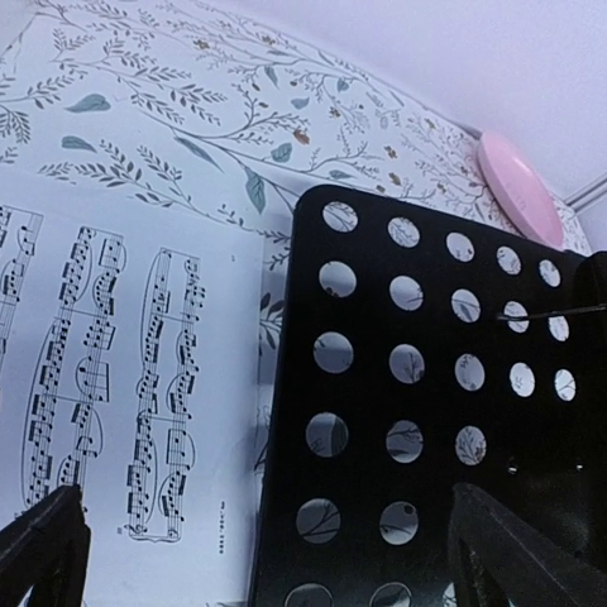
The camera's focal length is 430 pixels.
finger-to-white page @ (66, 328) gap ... 144 millimetres
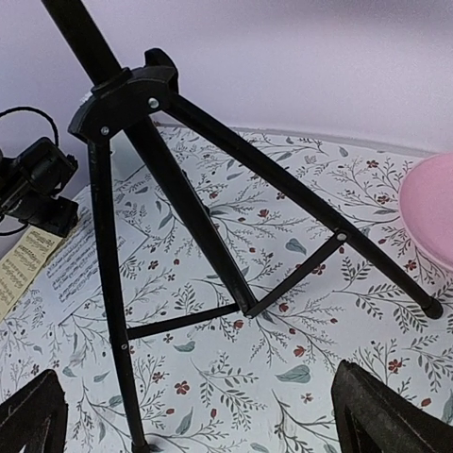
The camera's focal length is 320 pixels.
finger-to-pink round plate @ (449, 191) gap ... 397 millimetres
